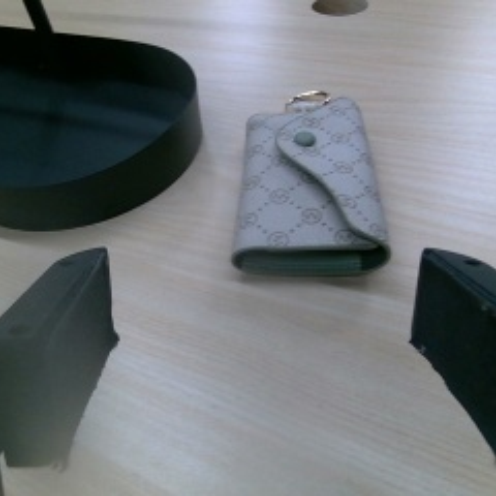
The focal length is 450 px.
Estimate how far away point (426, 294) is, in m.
0.094
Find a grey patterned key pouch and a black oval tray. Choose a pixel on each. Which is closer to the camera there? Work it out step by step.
Grey patterned key pouch: pixel (313, 187), depth ≈ 19.9 cm
Black oval tray: pixel (96, 203), depth ≈ 22.3 cm
Compare the depths: 19.9 < 22.3
Closer: grey patterned key pouch
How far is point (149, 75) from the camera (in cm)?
31.1
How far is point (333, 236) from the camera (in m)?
0.182
